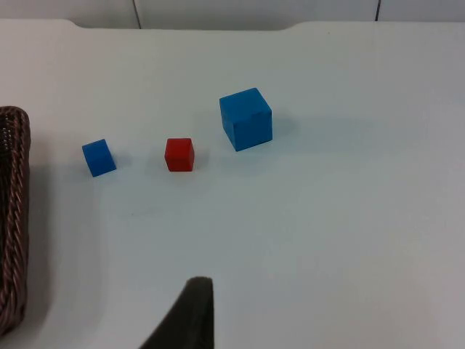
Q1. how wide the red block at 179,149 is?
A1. 0.034 m or so.

